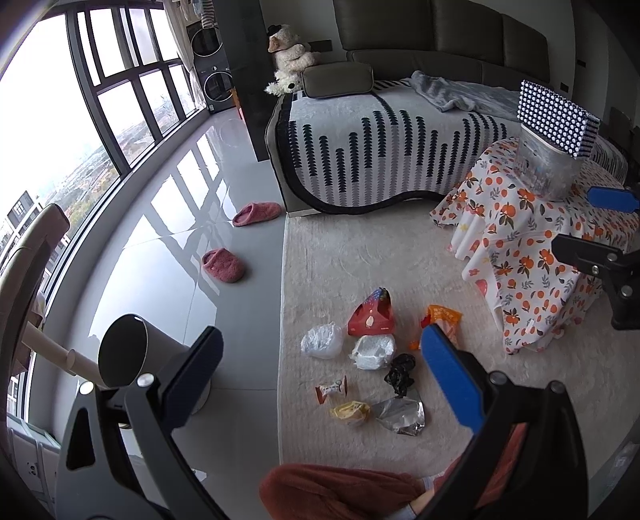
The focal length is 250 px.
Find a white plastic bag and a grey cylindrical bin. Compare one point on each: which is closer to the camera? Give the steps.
White plastic bag: pixel (322, 340), depth: about 63.2 cm
Grey cylindrical bin: pixel (124, 352), depth: about 51.7 cm
Depths: 51.7 < 63.2
Closer to the camera: grey cylindrical bin
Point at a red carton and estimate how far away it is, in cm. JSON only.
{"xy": [372, 316], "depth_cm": 62.2}
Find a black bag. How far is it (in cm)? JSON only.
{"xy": [400, 374], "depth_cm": 54.2}
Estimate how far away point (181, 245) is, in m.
1.089
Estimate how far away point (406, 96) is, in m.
0.787
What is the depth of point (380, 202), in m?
0.912
